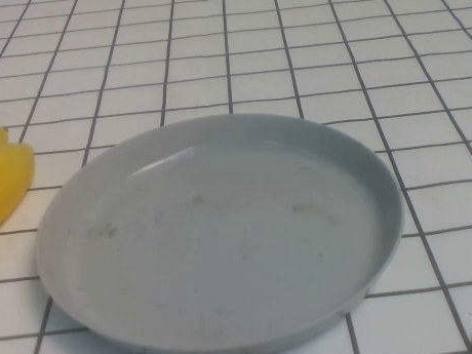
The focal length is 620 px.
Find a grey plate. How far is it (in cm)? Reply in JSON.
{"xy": [217, 238], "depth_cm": 33.8}
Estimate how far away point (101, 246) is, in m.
0.339
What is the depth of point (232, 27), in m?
0.558
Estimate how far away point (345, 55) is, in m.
0.500
